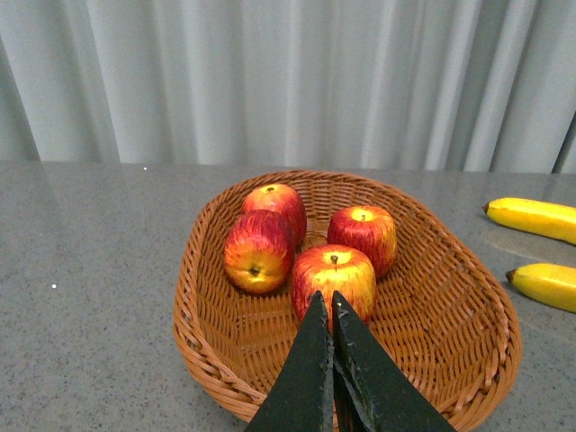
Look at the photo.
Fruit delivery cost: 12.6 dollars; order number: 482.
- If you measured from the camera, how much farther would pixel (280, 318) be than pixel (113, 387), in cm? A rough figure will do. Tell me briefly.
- My estimate is 5 centimeters.
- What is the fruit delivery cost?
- The fruit delivery cost is 12.6 dollars.
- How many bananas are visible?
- Two bananas.
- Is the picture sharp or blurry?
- The picture is mostly sharp, with the fruit clearly visible.
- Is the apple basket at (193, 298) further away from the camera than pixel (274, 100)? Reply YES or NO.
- NO.
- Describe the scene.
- A brown wicker basket holding red and yellow apples sits on a grey speckled surface. Yellow bananas lie to the right, partly cut off by the edge of the photo. A pale, panelled backdrop stands behind, and dark gripper fingers reach in from the bottom.
